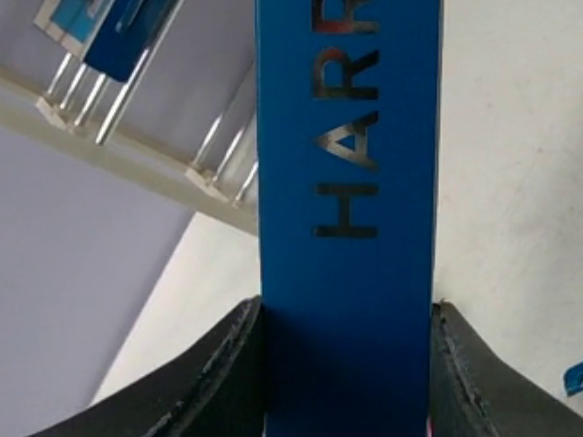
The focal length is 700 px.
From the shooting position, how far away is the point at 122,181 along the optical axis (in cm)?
74.9

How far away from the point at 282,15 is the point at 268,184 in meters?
0.030

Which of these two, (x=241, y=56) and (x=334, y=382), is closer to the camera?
(x=334, y=382)

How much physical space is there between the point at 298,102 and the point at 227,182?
0.625 meters

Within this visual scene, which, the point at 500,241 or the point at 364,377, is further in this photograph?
the point at 500,241

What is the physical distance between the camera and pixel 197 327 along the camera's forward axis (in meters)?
0.707

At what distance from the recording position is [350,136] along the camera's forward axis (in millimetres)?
127

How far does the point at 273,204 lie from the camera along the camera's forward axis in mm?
130

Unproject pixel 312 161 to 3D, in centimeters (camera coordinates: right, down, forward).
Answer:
(0.4, -1.0, 12.8)

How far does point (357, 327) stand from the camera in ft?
0.436

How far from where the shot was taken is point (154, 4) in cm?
51.5

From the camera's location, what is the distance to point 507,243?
0.454 meters

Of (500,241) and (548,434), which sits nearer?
(548,434)

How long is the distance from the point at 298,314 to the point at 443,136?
1.403 feet

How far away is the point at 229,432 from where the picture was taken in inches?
3.95

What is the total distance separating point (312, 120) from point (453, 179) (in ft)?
1.321

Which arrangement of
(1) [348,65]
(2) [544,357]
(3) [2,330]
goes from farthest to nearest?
(3) [2,330]
(2) [544,357]
(1) [348,65]

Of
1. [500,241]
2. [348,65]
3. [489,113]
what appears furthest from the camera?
[489,113]

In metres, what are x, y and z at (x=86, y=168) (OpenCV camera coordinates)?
(-0.200, -0.049, 0.725)

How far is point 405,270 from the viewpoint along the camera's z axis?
5.11 inches

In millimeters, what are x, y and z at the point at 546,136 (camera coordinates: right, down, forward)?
(173, -56, 460)

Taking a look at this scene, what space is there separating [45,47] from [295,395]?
60.8cm
